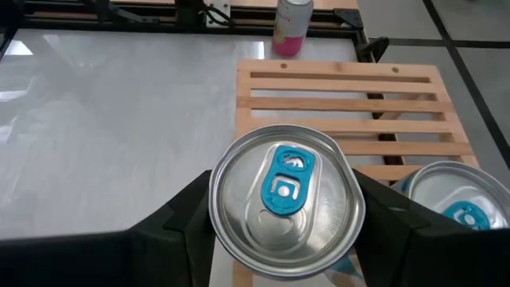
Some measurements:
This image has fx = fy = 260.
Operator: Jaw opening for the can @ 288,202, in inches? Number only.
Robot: 2
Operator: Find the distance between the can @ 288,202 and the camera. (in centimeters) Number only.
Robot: 9
